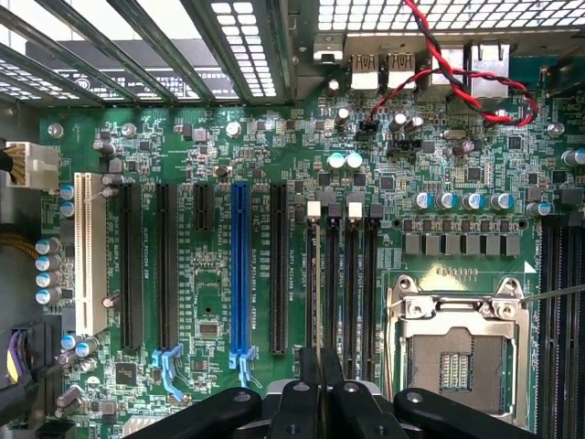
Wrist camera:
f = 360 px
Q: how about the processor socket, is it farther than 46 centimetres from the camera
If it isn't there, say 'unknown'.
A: No
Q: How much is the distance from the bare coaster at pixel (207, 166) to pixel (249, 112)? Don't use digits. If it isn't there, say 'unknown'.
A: unknown
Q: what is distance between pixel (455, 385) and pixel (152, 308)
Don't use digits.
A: Seventeen centimetres
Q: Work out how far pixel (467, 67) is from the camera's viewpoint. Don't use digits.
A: Sixteen centimetres
